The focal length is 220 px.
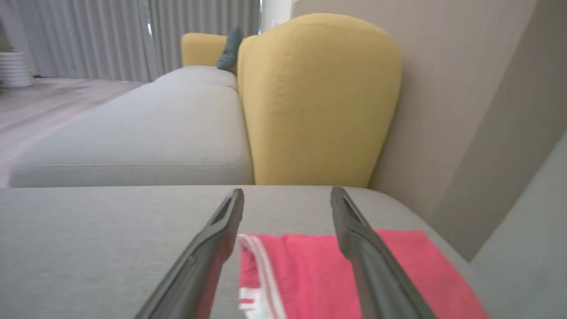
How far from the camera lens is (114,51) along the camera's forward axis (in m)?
2.871

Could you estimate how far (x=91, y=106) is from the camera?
1.917 metres

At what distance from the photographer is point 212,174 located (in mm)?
542

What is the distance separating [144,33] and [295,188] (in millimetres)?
3644

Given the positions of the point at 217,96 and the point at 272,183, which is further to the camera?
the point at 217,96

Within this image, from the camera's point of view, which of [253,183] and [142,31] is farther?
[142,31]

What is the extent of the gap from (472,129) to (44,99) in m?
3.125

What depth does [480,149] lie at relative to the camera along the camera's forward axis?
37.0cm

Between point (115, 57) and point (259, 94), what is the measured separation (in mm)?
3591

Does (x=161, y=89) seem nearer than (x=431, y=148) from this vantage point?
No

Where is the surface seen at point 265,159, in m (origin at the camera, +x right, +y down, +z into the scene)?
(-0.045, -0.043, 0.527)

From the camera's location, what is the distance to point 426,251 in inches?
8.69

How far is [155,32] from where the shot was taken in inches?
113.17

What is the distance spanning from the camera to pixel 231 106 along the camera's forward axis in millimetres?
1020

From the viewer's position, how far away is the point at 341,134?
0.485m

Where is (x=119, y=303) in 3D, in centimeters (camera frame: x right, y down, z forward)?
(-14.7, 11.3, 18.9)

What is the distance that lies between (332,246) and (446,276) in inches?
4.31

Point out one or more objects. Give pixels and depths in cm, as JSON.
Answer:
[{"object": "red garment", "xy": [310, 274], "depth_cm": 18.0}]
